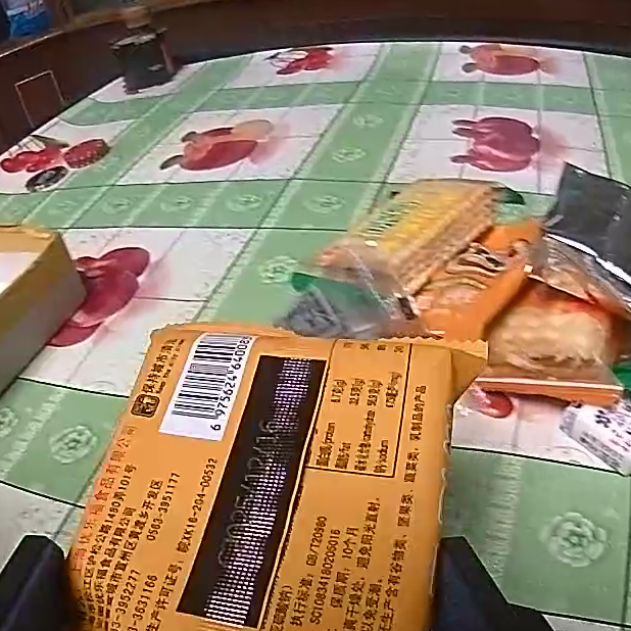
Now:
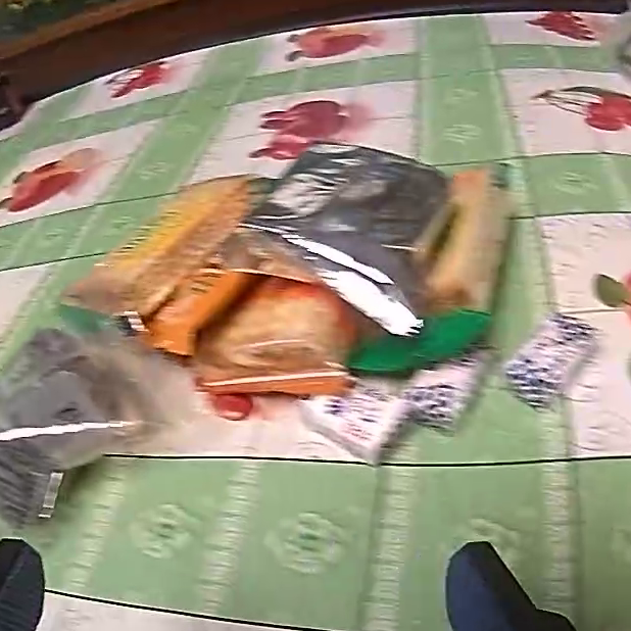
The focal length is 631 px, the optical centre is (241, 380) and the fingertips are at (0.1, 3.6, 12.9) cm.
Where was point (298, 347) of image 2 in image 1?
[581, 358]
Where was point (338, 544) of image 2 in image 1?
[601, 543]
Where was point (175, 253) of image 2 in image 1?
[432, 245]
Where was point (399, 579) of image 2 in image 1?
out of view
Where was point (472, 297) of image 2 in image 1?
out of view
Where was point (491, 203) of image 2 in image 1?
out of view
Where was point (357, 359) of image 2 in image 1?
[621, 377]
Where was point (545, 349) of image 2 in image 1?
out of view
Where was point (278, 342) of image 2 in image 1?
[561, 350]
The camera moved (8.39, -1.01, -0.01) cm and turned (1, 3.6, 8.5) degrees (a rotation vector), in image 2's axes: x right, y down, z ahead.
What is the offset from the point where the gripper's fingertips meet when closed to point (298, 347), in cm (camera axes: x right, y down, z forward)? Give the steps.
Same point in image 1: (581, 358)
Lens distortion: too large to triangulate
Estimated depth: about 20.3 cm
Right of the camera = (x - centre x) * depth / focal length = (298 - 241) * 20.3 / 631 = 1.8 cm
Down from the camera = (y - centre y) * depth / focal length = (347 - 380) * 20.3 / 631 = -1.1 cm
From the fingertips = (right, down, depth) - fingertips = (1.8, -1.1, 20.3) - (0.1, 3.6, 12.9) = (1.7, -4.7, 7.4) cm
If I closed now, would that point be between the fingertips? no
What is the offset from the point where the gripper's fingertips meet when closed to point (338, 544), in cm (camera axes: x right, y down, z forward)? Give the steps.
Same point in image 1: (601, 543)
Lens distortion: too large to triangulate
Estimated depth: about 18.3 cm
Right of the camera: about 2.9 cm
Down from the camera: about 4.9 cm
From the fingertips = (right, down, depth) - fingertips = (2.9, 4.9, 18.3) - (0.1, 3.6, 12.9) = (2.8, 1.3, 5.4) cm
If I closed now, would that point be between the fingertips? no
